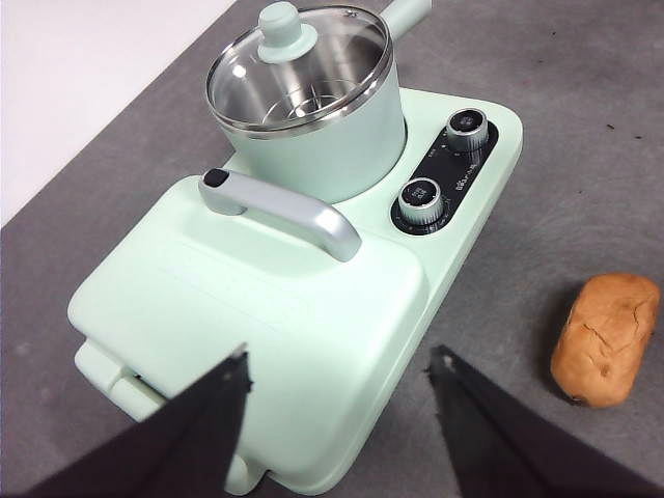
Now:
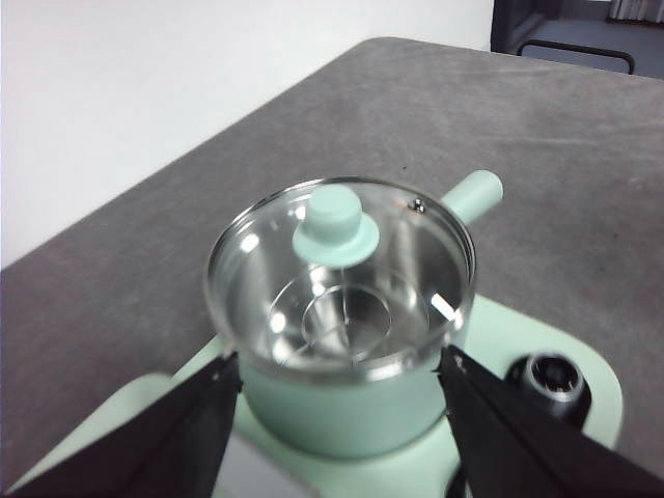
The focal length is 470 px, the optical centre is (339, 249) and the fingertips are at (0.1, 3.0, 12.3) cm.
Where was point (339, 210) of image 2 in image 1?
[282, 17]
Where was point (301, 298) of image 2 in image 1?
[286, 112]
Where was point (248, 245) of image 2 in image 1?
[238, 73]
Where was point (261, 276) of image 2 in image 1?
[253, 96]
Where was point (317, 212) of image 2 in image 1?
[266, 21]
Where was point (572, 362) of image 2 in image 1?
[479, 111]
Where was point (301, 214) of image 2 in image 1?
[261, 34]
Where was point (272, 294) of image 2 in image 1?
[264, 110]
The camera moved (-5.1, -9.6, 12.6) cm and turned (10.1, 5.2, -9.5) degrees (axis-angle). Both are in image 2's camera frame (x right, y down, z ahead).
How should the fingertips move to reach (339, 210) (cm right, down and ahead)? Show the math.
In image 1: (282, 17)
Lens distortion: small
Without the rotation = (282, 17) rotated by (-10.1, -5.2, 9.5) degrees = (274, 101)
Shift in y = 101 - 210 = -109 px
Pixels from centre = 101 - 249 = -148 px
Depth = (focal length * move down - pixels from centre * move ahead) / shift = (470 * (-9.6) - (-148) * 12.6) / (-109) = (-4512 - (-1864.8)) / (-109) = -2647.2 / (-109) = 24.3 cm
Right of the camera = (x - centre x) * depth / focal length = (339 - 339) * 24.3 / 470 = 0.0 cm
Down from the camera = (y - centre y) * depth / focal length = (210 - 249) * 24.3 / 470 = -2.0 cm
Offset = (right, down, depth) - fingertips = (0.0, -2.0, 24.3) - (0.1, 3.0, 12.3) = (-0.1, -5.0, 12.0) cm
Between the fingers? no
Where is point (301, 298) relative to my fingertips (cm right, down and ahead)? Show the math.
In image 1: (286, 112)
Lens distortion: small
Without the rotation = (286, 112) rotated by (-10.1, -5.2, 9.5) degrees = (261, 187)
Shift in y = 187 - 298 = -111 px
Pixels from centre = 187 - 249 = -62 px
Depth = (focal length * move down - pixels from centre * move ahead) / shift = (470 * (-9.6) - (-62) * 12.6) / (-111) = (-4512 - (-781.2)) / (-111) = -3730.8 / (-111) = 33.6 cm
Right of the camera = (x - centre x) * depth / focal length = (301 - 339) * 33.6 / 470 = -2.7 cm
Down from the camera = (y - centre y) * depth / focal length = (298 - 249) * 33.6 / 470 = 3.5 cm
Offset = (right, down, depth) - fingertips = (-2.7, 3.5, 33.6) - (0.1, 3.0, 12.3) = (-2.8, 0.5, 21.3) cm
Between the fingers? no
